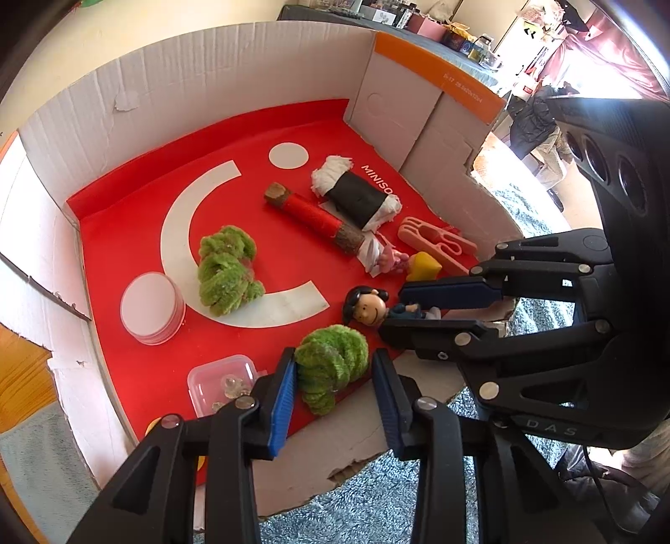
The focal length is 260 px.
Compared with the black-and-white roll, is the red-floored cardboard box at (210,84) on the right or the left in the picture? left
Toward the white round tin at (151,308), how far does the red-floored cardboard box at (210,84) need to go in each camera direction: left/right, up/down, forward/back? left by 0.6 inches / down by 5.7 inches / back by 0.1 inches
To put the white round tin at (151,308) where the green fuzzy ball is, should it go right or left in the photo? right
